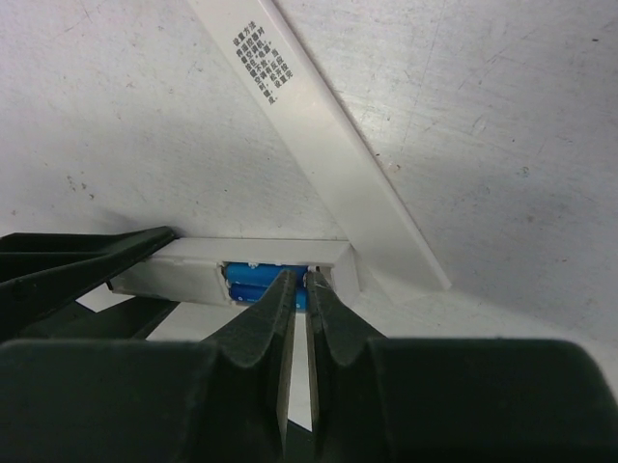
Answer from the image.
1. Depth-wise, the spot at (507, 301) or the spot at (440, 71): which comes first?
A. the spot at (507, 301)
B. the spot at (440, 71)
B. the spot at (440, 71)
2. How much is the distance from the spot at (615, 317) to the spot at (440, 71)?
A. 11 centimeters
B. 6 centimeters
A. 11 centimeters
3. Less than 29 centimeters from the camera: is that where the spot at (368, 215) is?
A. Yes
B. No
A. Yes
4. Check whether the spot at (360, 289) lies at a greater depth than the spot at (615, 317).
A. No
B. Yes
B. Yes
